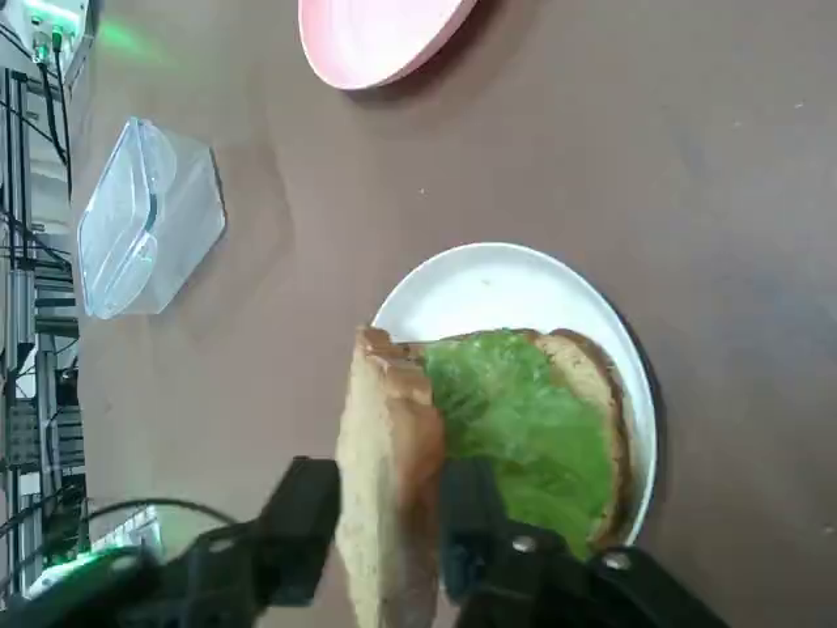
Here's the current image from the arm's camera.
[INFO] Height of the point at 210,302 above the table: 0.0 centimetres
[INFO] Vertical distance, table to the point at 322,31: 2.0 centimetres
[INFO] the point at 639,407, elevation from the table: 1.6 centimetres
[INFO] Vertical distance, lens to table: 23.5 centimetres
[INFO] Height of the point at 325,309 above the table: 0.0 centimetres
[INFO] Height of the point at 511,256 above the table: 1.7 centimetres
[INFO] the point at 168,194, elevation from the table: 6.1 centimetres
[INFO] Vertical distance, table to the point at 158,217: 6.8 centimetres
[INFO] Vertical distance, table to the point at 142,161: 7.7 centimetres
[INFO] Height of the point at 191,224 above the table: 2.7 centimetres
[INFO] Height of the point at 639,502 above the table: 2.1 centimetres
